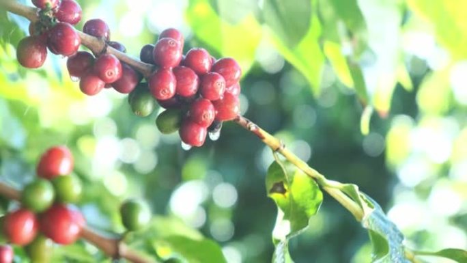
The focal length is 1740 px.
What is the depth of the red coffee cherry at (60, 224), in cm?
91.9
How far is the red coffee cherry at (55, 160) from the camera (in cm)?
95.0
